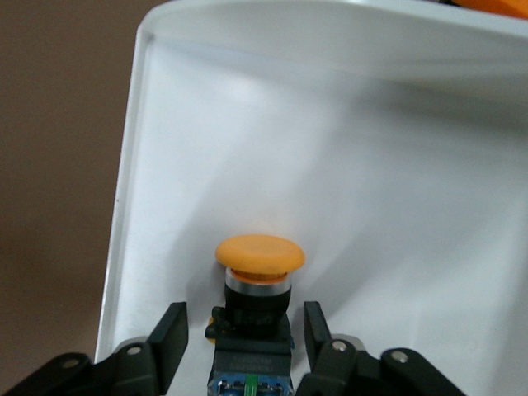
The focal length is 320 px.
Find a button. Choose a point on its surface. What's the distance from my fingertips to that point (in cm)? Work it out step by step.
Where the fingertips would meet: at (245, 315), depth ~ 16.4 cm
Button: at (260, 254), depth ~ 14.0 cm
Ahead = object depth - fingertip depth = 14.0 - 16.4 = -2.4 cm
Right of the fingertips ~ 0.8 cm
Down from the fingertips ~ -3.5 cm
Total distance = sqrt(ahead**2 + right**2 + down**2) = sqrt((-2.4)**2 + 0.8**2 + (-3.5)**2) = 4.3 cm
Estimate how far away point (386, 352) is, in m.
0.11
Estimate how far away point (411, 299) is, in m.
0.17
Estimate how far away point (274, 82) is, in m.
0.15
